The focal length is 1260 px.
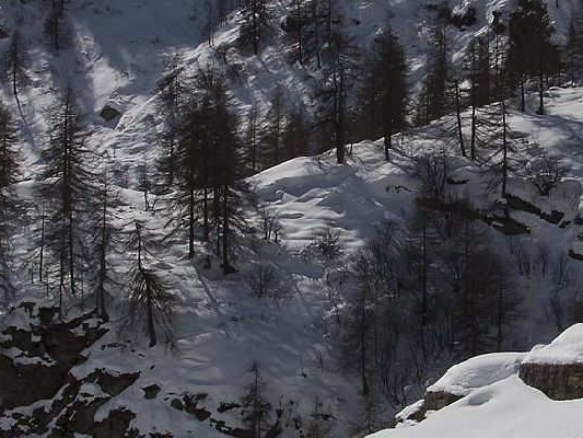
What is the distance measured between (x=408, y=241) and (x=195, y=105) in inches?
750

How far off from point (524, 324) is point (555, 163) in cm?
1491

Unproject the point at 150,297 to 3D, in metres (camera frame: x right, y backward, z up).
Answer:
(-5.69, -52.48, -3.20)

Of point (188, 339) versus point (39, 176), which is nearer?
point (188, 339)

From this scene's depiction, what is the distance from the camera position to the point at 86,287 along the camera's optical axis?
56.6m

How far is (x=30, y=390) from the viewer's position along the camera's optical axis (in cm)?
5168

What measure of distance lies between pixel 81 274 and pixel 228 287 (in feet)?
21.6

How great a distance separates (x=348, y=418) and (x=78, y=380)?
10926 mm

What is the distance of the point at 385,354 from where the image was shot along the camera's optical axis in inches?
2110

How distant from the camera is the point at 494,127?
75.3 meters

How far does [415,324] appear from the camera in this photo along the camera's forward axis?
56.0 m

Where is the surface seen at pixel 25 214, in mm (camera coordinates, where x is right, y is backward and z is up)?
(-12926, -63587, 244)

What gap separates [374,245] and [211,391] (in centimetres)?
1402

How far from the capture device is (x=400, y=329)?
55.7m

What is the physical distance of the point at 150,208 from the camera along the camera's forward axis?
67.3m

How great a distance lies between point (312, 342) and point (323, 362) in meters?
1.73

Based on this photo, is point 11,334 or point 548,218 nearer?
point 11,334

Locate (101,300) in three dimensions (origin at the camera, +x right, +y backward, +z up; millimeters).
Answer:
(-7902, -54076, -3420)

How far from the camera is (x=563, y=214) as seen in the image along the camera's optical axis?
212ft

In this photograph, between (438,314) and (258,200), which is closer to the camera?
(438,314)

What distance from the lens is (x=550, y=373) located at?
88.7 ft
